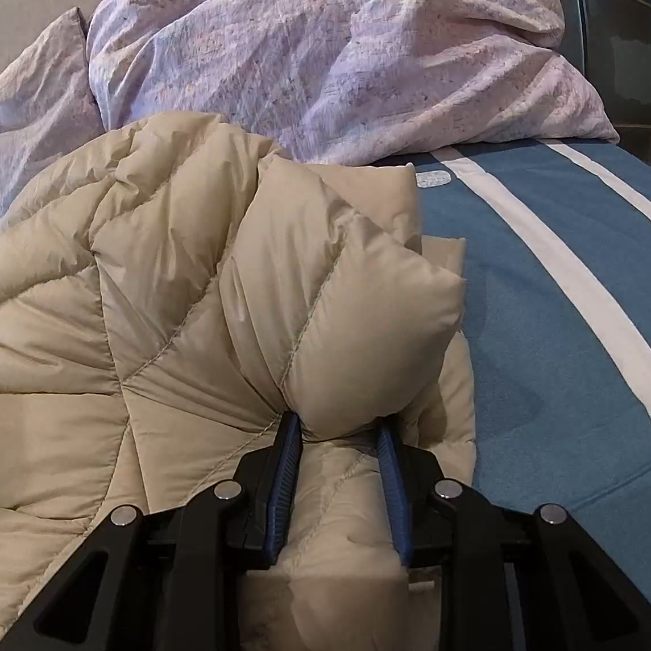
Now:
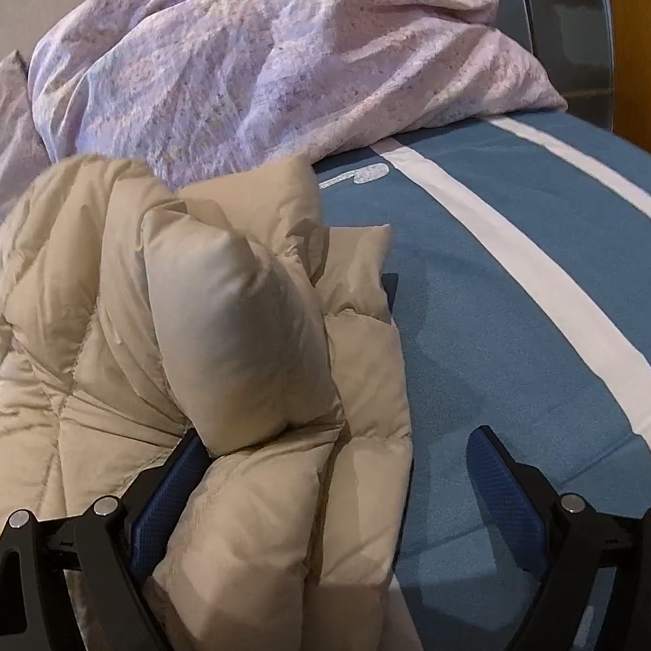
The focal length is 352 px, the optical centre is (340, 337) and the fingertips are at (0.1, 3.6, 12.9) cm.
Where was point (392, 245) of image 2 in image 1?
[465, 256]
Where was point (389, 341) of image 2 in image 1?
[464, 349]
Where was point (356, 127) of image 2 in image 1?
[422, 132]
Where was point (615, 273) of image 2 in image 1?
out of view
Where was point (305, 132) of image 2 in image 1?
[372, 128]
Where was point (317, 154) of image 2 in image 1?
[381, 153]
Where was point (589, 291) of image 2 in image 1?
[634, 321]
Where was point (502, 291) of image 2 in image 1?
[559, 310]
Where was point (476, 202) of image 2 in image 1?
[536, 222]
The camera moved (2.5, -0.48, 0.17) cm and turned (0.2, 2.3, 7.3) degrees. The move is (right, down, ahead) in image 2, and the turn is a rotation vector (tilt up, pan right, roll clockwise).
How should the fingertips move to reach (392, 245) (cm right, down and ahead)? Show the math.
In image 1: (465, 256)
Lens distortion: too large to triangulate
Estimated depth ≈ 20.3 cm
Right of the camera ≈ 3.1 cm
Down from the camera ≈ -5.5 cm
Offset = (right, down, depth) − fingertips = (3.1, -5.5, 20.3) − (0.1, 3.6, 12.9) = (3.0, -9.1, 7.4) cm
Would closing now pinch that exact spot? no
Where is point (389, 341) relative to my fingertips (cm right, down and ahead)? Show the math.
In image 1: (464, 349)
Lens distortion: too large to triangulate
Estimated depth ≈ 13.6 cm
Right of the camera = (x − centre x) × depth ÷ focal length = (389 − 340) × 13.6 ÷ 352 = 1.9 cm
Down from the camera = (y − centre y) × depth ÷ focal length = (341 − 337) × 13.6 ÷ 352 = 0.2 cm
Offset = (right, down, depth) − fingertips = (1.9, 0.2, 13.6) − (0.1, 3.6, 12.9) = (1.8, -3.4, 0.7) cm
Would closing now pinch that exact spot? no
